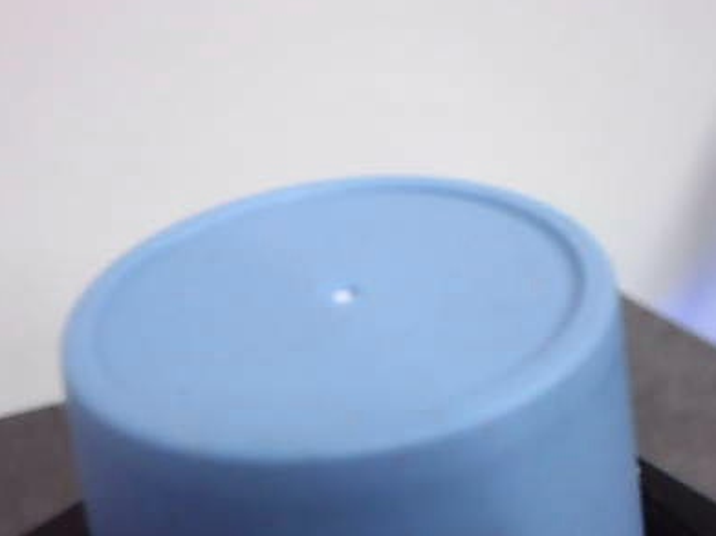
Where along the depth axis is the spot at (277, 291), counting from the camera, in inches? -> 3.5 in
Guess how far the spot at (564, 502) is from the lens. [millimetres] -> 77 mm
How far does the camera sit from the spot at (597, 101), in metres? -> 0.789 m
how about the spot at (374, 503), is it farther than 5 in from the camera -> No
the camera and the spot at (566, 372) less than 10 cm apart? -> Yes
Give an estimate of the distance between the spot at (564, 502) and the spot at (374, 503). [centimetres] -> 2.0 cm
